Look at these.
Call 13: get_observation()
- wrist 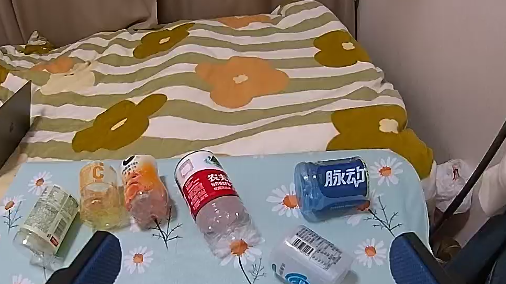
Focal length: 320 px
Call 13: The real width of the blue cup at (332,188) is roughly 9.3 cm.
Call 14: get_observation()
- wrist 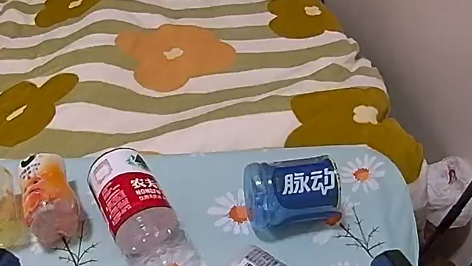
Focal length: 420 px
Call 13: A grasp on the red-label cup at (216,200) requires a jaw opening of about 6.0 cm.
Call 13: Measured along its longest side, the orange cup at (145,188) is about 10.0 cm.
